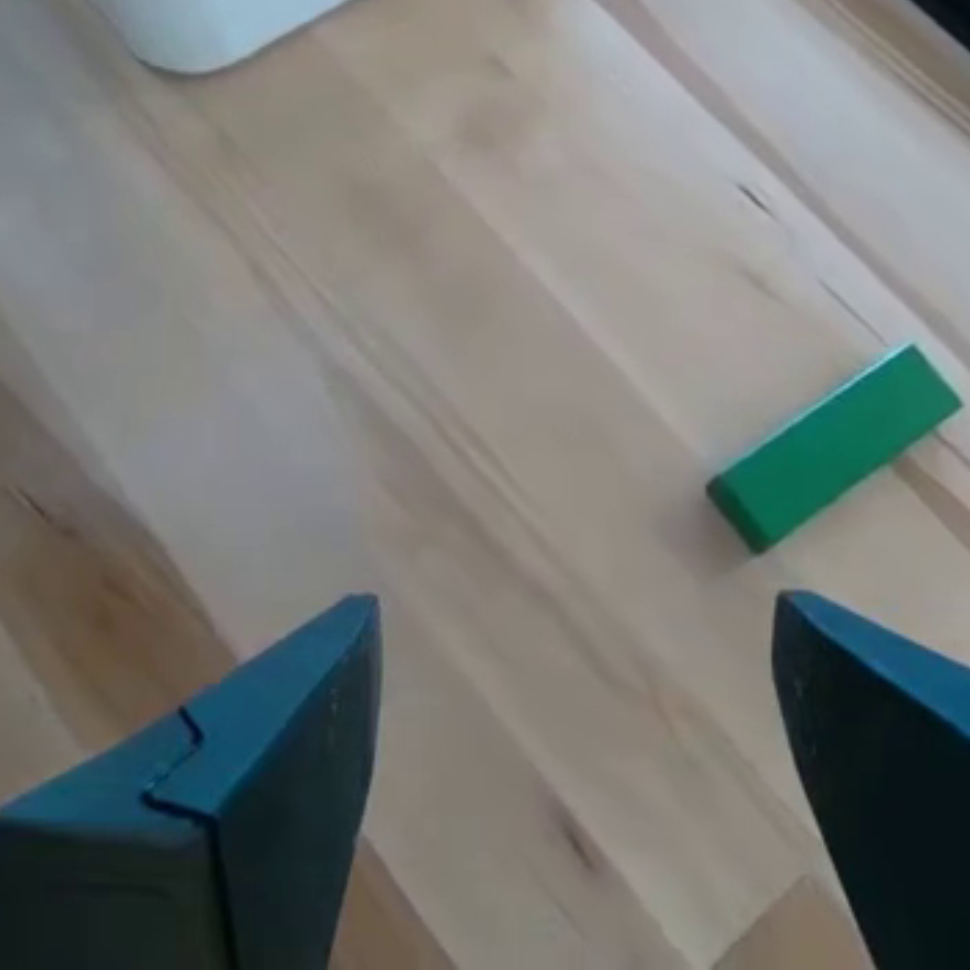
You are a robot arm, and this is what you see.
Question: Does the green block appear on the left or right relative to the tool tip?
Answer: right

Question: The green block: how far in front of the fingers, along the direction the hand points in millimeters?
Answer: 141 millimeters

